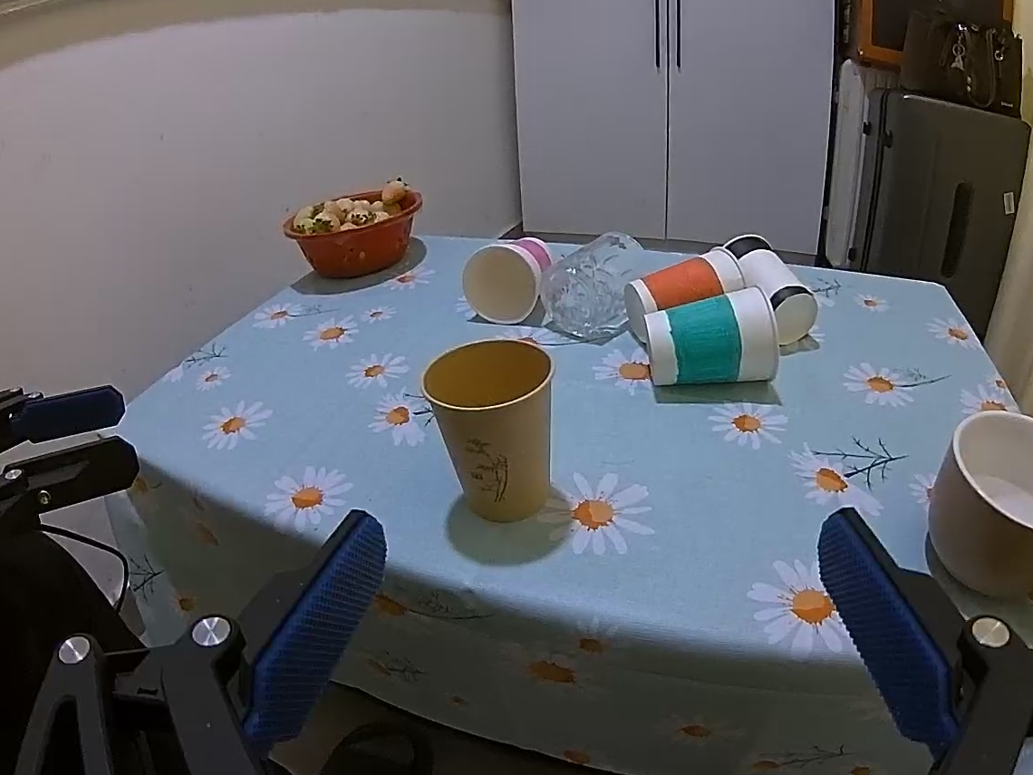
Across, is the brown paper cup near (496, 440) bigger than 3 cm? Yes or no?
Yes
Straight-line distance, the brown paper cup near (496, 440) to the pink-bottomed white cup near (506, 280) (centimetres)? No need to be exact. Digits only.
26
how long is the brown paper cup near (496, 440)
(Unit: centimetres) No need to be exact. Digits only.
10
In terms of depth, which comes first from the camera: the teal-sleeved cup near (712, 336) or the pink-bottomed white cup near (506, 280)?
teal-sleeved cup
